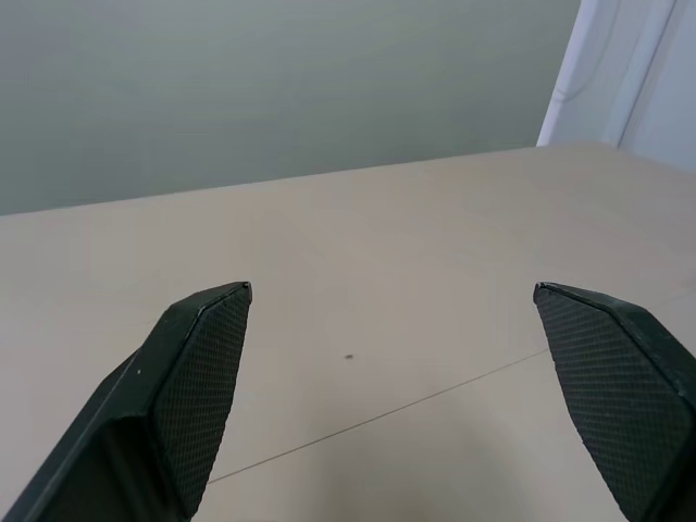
Between the white panel located at (637, 77) and the spot at pixel (661, 482), the one that lies farther from the camera is the white panel located at (637, 77).
For the spot at pixel (648, 376) versus the spot at pixel (668, 27), closer to the camera is the spot at pixel (648, 376).
Measured from the camera, the spot at pixel (140, 353) is 6.7 centimeters away.
Seen from the camera, the spot at pixel (190, 325) lies at a depth of 7.2 centimeters.
In the real scene, the white panel located at (637, 77) and the spot at pixel (648, 376) are separated by 113.1 centimeters, point to point.
